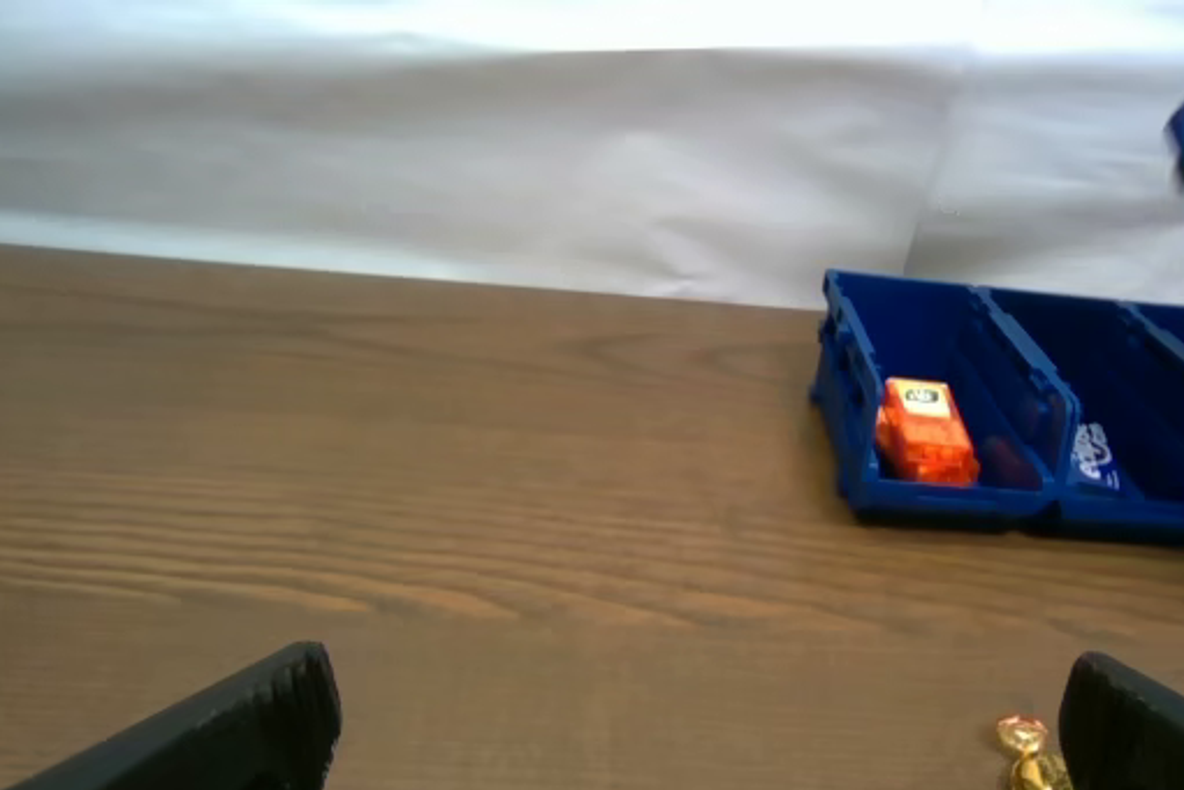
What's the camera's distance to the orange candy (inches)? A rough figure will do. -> 15
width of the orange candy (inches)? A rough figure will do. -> 2
